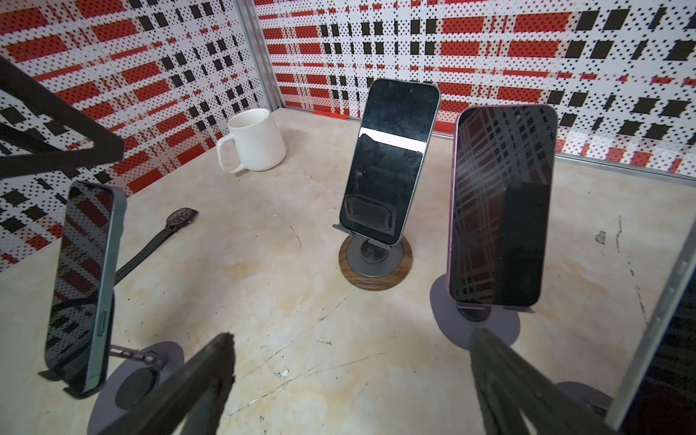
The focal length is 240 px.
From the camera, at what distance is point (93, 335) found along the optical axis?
181 millimetres

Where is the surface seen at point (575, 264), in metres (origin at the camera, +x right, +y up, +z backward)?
(0.257, -0.054, -0.278)

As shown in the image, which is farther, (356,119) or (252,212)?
(356,119)

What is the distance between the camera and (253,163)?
18.86 inches

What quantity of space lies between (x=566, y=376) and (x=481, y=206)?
0.525ft

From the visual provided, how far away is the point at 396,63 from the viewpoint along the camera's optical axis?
0.53 m

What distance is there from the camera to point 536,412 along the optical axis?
63 mm

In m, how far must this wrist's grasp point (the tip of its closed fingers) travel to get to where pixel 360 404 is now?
0.16

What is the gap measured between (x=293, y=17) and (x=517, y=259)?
0.67 meters

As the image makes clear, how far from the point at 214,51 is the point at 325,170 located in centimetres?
43.7

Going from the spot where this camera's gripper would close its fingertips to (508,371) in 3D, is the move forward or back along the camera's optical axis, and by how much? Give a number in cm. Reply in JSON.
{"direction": "back", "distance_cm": 2.2}

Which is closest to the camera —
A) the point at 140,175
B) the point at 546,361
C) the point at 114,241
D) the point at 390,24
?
the point at 114,241

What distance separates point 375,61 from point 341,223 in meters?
0.44

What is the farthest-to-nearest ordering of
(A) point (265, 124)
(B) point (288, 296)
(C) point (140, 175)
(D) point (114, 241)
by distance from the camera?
(C) point (140, 175), (A) point (265, 124), (B) point (288, 296), (D) point (114, 241)

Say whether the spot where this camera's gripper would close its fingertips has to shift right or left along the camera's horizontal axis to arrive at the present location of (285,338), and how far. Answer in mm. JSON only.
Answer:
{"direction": "left", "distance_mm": 70}

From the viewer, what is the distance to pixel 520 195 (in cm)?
18.7

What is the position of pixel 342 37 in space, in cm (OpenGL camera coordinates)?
(-1.9, 37.6, -55.5)

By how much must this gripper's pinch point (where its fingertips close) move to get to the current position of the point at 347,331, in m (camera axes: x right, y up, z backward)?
(-0.003, -0.065, -0.163)

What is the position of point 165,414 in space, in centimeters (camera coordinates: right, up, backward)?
(-4.8, -4.9, -6.3)

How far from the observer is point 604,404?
19.2 centimetres

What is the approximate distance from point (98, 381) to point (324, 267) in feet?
0.70

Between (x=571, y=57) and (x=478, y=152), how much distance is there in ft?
1.19

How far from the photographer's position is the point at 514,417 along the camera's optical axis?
0.08 meters

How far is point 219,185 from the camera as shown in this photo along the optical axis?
0.48m

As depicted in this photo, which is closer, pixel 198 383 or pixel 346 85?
pixel 198 383

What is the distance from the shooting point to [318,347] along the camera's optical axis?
250mm
